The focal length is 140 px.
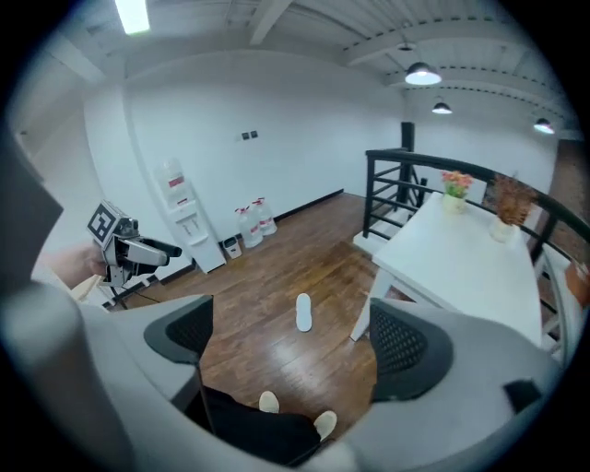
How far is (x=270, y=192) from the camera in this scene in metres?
2.182

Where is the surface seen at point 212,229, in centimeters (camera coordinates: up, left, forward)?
(7.2, 119.8, 188.5)

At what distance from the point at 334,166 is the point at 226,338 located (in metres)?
3.187

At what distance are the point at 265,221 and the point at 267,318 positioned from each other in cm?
134.9

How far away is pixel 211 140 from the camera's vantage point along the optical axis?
144.5 cm

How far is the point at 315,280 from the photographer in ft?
4.236

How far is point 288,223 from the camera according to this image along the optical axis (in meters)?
2.333

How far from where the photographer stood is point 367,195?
1.256 m

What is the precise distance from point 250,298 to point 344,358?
94.6cm

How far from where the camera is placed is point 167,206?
1.138 metres

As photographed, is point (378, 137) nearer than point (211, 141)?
No

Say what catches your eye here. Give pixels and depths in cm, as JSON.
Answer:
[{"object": "slipper", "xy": [303, 312], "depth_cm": 104.3}]

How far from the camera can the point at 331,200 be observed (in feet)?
9.336

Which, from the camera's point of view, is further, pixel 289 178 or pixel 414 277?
pixel 289 178

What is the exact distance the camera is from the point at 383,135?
10.233 feet

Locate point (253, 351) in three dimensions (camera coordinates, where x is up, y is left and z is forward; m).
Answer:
(-0.870, 0.299, 0.824)

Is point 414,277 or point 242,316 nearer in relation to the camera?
point 414,277

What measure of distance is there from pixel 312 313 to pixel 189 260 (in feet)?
5.667
